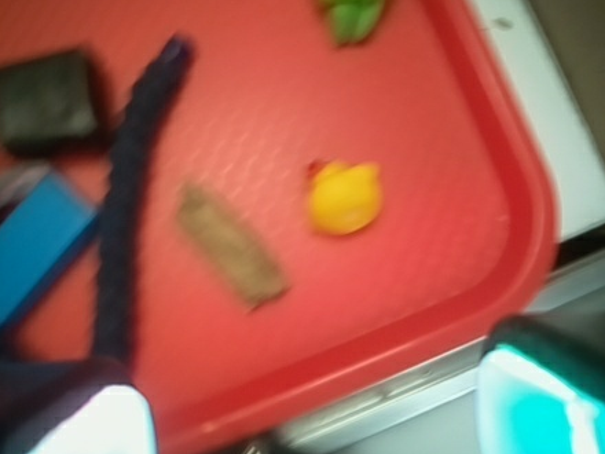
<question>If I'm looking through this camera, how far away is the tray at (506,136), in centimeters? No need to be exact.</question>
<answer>About 22 centimeters</answer>
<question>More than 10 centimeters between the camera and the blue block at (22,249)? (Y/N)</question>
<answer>Y</answer>
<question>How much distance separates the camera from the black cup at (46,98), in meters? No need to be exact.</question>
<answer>About 0.20 meters</answer>
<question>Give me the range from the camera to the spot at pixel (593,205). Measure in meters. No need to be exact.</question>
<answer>About 0.23 meters</answer>
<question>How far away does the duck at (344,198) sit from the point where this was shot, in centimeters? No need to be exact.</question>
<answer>About 21 centimeters</answer>
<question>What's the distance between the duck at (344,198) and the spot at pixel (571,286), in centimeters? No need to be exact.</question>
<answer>About 13 centimeters</answer>
